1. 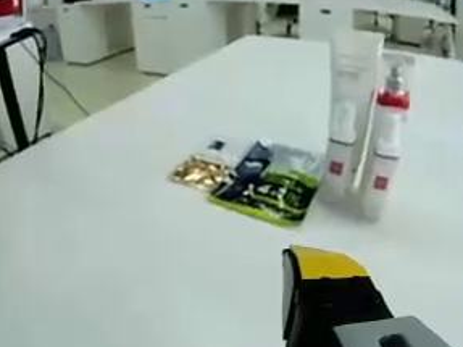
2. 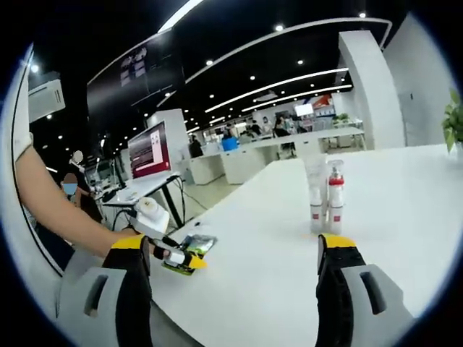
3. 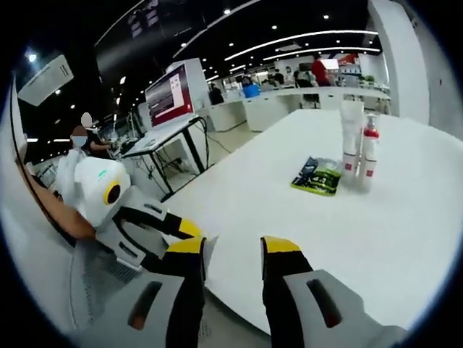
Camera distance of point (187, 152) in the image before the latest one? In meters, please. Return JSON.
{"value_m": 4.23}
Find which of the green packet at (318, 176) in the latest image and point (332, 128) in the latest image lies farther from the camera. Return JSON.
{"value": "point (332, 128) in the latest image"}
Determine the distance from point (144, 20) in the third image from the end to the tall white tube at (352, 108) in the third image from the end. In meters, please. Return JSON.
{"value_m": 2.88}
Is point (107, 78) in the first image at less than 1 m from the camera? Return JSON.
{"value": false}
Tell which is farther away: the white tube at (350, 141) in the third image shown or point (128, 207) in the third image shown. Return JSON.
{"value": "white tube at (350, 141) in the third image shown"}
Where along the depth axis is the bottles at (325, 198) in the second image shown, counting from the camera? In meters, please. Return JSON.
{"value_m": 0.31}
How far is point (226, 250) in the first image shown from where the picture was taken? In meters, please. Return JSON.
{"value_m": 0.34}
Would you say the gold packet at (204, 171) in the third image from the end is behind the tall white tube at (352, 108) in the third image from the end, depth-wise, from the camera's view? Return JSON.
{"value": true}
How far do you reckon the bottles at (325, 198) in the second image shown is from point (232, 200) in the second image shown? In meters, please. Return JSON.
{"value_m": 0.46}
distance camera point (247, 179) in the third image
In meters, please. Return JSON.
{"value_m": 0.45}
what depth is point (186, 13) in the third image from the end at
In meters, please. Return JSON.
{"value_m": 2.62}
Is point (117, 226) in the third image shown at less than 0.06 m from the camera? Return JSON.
{"value": false}
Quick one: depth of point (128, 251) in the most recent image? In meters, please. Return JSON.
{"value_m": 0.13}
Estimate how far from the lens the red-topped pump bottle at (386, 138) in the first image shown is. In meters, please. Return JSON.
{"value_m": 0.32}
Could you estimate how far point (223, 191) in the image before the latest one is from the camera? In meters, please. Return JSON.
{"value_m": 3.05}
